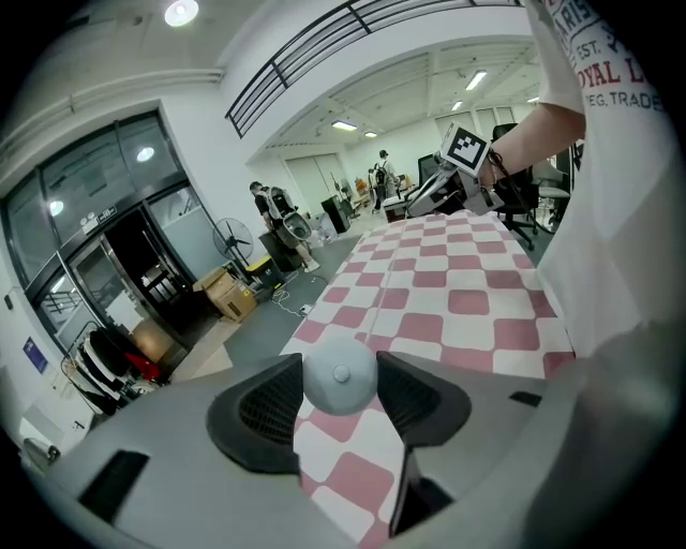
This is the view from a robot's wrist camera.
distance camera to pixel column 248, row 161: 2.7 m
sensor-to-pixel column 338, row 124 distance: 2.9 m
more distant: pixel column 278, row 266 or pixel column 485, row 285: pixel column 278, row 266
pixel column 248, row 183 camera distance: 2.9 m
pixel column 248, row 161–pixel column 278, row 266 distance: 2.4 m
